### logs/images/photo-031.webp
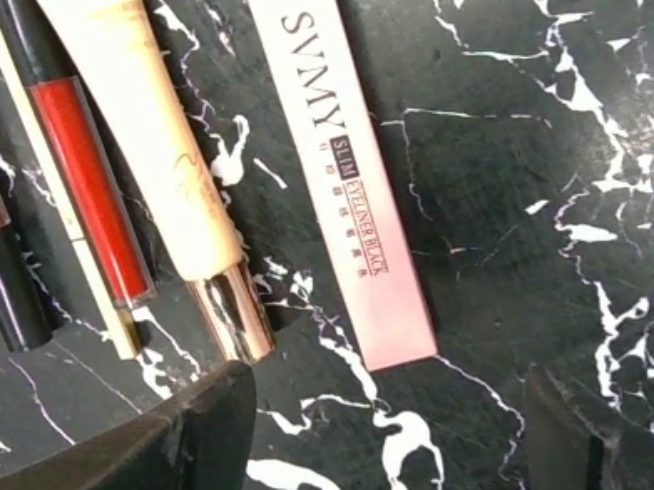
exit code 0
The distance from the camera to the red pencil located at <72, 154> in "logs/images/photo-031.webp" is 0.207 m.
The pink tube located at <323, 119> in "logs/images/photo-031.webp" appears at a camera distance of 0.184 m.
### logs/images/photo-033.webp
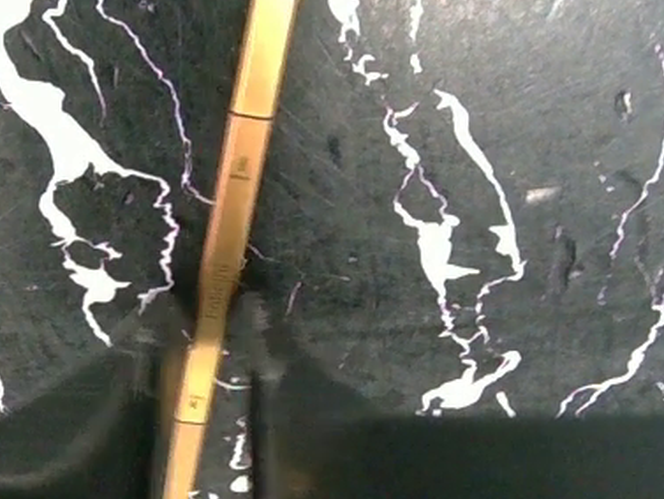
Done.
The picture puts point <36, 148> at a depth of 0.125 m.
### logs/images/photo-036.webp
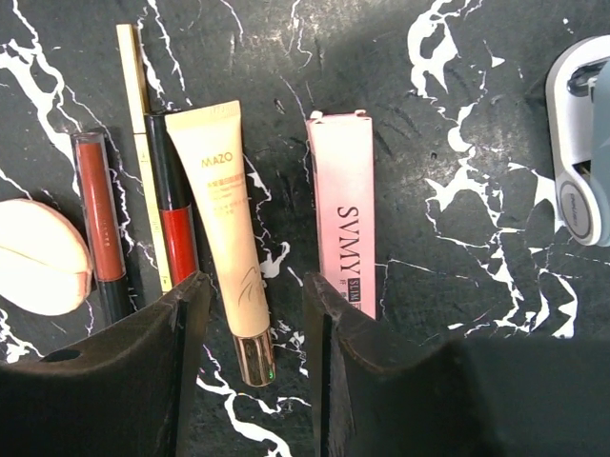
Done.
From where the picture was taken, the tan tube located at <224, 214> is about 0.160 m away.
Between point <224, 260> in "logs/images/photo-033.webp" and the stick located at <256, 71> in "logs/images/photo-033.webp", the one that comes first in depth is the stick located at <256, 71> in "logs/images/photo-033.webp".
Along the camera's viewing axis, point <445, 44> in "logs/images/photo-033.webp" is 0.121 m out.
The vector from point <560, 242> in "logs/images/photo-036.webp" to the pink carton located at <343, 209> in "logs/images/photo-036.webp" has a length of 0.088 m.
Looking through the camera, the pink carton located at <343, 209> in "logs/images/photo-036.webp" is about 0.157 m away.
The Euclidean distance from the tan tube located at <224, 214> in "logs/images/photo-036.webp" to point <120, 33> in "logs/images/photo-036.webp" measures 0.077 m.
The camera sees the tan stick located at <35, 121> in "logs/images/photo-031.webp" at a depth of 0.212 m.
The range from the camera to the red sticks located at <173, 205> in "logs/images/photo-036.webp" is 0.166 m.
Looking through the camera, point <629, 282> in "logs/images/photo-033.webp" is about 0.155 m away.
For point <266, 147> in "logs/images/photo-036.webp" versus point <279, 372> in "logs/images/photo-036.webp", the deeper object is point <279, 372> in "logs/images/photo-036.webp".
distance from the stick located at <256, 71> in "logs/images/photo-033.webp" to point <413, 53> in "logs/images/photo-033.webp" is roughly 0.025 m
